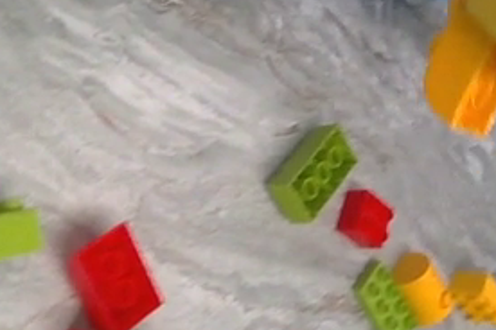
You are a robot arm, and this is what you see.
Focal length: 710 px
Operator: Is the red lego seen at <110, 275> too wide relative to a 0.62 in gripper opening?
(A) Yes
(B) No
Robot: (A) Yes
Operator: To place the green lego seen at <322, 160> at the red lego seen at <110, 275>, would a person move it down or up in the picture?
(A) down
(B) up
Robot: (A) down
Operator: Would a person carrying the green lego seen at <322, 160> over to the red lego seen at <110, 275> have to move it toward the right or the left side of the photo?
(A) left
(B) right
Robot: (A) left
